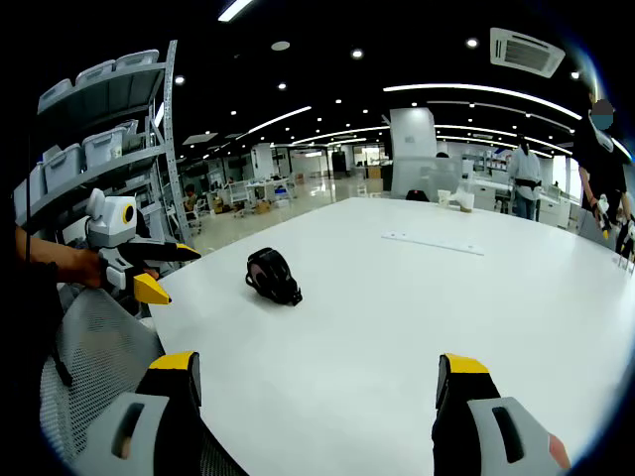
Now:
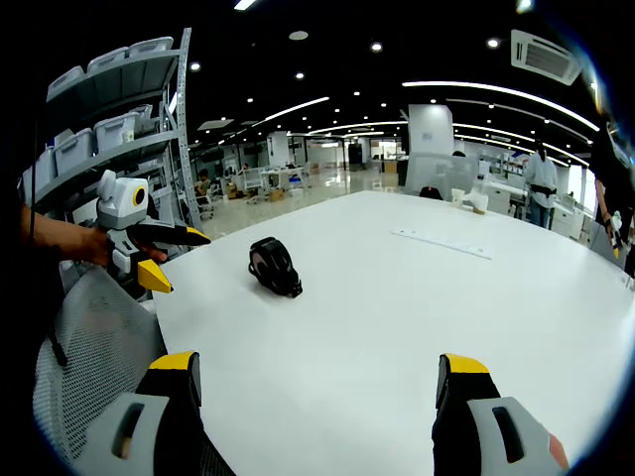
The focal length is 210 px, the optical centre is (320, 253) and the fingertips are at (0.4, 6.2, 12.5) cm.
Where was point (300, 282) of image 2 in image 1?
[300, 290]
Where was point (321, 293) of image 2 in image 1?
[320, 299]
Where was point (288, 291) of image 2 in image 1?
[288, 299]
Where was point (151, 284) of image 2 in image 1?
[148, 297]
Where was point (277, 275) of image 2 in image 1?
[276, 284]
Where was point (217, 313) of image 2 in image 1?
[218, 324]
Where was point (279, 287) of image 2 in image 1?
[278, 296]
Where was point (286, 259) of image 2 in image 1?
[284, 268]
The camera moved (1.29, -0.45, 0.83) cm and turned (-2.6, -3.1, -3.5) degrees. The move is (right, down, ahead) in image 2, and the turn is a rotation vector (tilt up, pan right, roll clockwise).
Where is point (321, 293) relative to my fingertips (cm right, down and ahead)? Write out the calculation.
In image 1: (320, 299)
Lens distortion: small
Without the rotation = (320, 299) rotated by (2.6, 3.1, 3.5) degrees = (329, 289)
Parallax in x = 329 - 321 = 8 px, too small to triangulate
Depth by eye ≈ 34.1 cm
Right of the camera = (x - centre x) × depth / focal length = (321 - 320) × 34.1 / 210 = 0.2 cm
Down from the camera = (y - centre y) × depth / focal length = (293 - 253) × 34.1 / 210 = 6.5 cm
From the fingertips = (right, down, depth) - fingertips = (0.2, 6.5, 34.1) - (0.4, 6.2, 12.5) = (-0.2, 0.3, 21.6) cm
Between the fingers? no
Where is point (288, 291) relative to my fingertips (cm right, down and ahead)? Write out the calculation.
In image 1: (288, 299)
Lens distortion: small
Without the rotation = (288, 299) rotated by (2.6, 3.1, 3.5) degrees = (297, 287)
Parallax in x = 297 - 288 = 9 px, too small to triangulate
Depth by eye ≈ 34.0 cm
Right of the camera = (x - centre x) × depth / focal length = (288 - 320) × 34.0 / 210 = -5.2 cm
Down from the camera = (y - centre y) × depth / focal length = (291 - 253) × 34.0 / 210 = 6.2 cm
From the fingertips = (right, down, depth) - fingertips = (-5.2, 6.2, 34.0) - (0.4, 6.2, 12.5) = (-5.6, 0.0, 21.5) cm
Between the fingers? no
